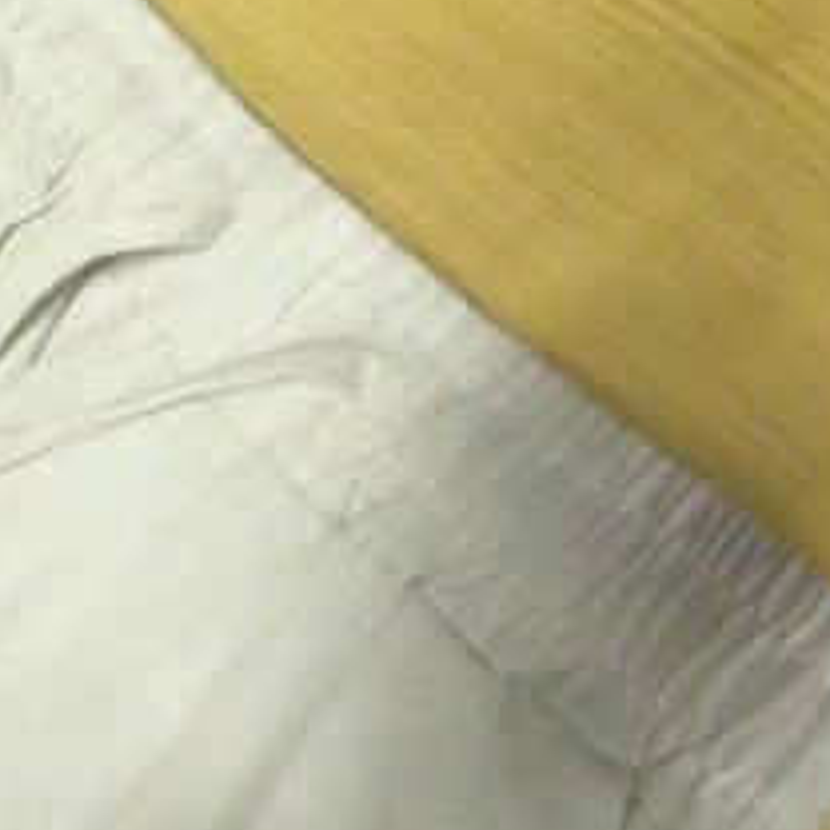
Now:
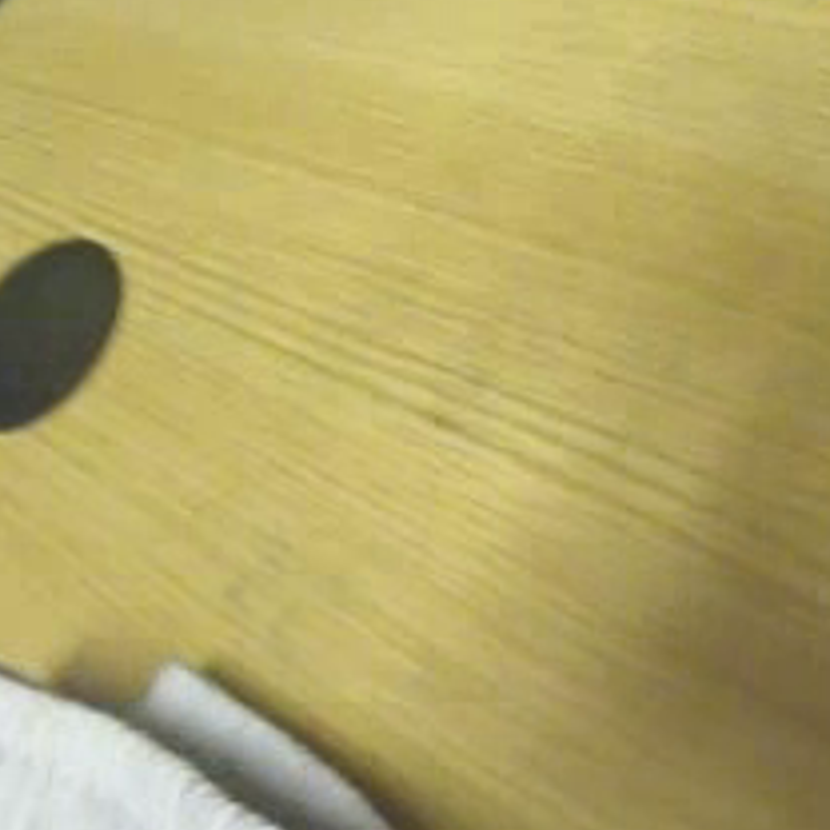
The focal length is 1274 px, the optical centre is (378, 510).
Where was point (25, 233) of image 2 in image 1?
out of view
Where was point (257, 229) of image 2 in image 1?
out of view
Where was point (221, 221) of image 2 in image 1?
out of view
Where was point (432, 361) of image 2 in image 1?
out of view
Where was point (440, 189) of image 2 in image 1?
out of view
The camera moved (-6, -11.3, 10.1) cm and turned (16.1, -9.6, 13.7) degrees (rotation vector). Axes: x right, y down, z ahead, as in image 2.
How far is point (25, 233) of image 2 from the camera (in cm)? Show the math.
Same point in image 1: out of view, so can't triangulate
Estimated depth ≈ 33.4 cm
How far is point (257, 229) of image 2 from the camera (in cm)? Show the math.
Same point in image 1: out of view, so can't triangulate
Estimated depth ≈ 29.1 cm
